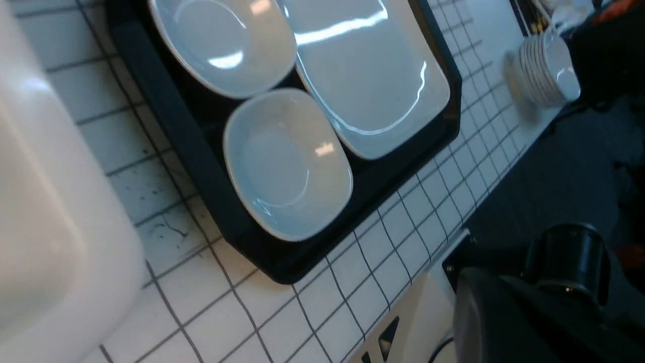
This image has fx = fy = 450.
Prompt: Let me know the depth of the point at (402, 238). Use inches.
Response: The z-distance from the camera to the point at (402, 238) is 20 inches.

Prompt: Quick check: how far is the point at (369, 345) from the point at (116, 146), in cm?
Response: The point at (116, 146) lies at a distance from the point at (369, 345) of about 29 centimetres.

